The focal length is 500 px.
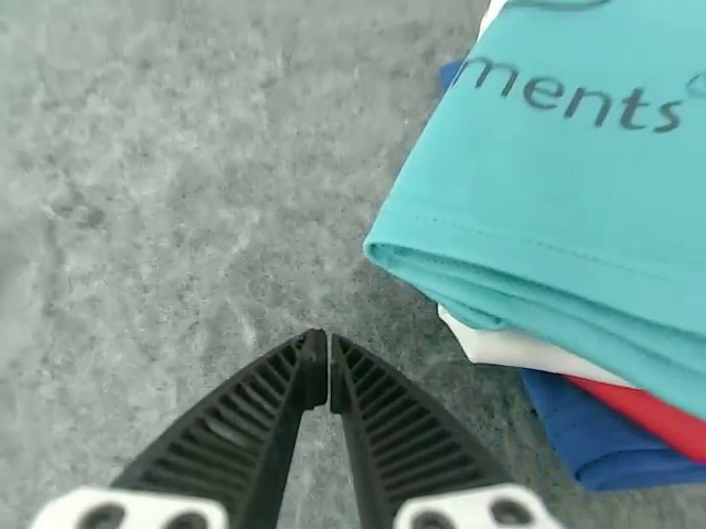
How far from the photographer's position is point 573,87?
0.141 m

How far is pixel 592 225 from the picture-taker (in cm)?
12.0

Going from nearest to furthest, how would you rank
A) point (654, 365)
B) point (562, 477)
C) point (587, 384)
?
point (654, 365)
point (587, 384)
point (562, 477)

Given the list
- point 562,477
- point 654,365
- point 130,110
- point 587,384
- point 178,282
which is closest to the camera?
point 654,365

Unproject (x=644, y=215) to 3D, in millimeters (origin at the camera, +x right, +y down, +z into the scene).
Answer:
(67, -12, 120)

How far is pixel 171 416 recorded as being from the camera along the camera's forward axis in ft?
0.569

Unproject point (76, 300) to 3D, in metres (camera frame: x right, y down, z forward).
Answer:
(-0.108, 0.013, 0.188)

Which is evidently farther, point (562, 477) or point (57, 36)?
point (57, 36)

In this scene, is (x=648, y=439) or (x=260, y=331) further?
(x=260, y=331)

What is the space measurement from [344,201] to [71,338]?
0.114 metres

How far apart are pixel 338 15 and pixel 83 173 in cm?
13.1

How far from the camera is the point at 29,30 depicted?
0.771ft

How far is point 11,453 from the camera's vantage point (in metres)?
0.171

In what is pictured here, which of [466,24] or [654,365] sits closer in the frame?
[654,365]

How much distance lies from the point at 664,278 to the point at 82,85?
0.238 meters

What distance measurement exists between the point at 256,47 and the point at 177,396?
15.4cm

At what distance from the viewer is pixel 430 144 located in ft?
0.465

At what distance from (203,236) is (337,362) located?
10.2 cm

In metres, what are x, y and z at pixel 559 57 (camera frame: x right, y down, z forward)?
(0.058, -0.061, 0.147)

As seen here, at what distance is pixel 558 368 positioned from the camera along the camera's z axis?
5.34 inches

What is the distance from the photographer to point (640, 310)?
10.9cm

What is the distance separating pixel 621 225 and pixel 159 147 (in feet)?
0.582

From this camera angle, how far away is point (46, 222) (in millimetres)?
200
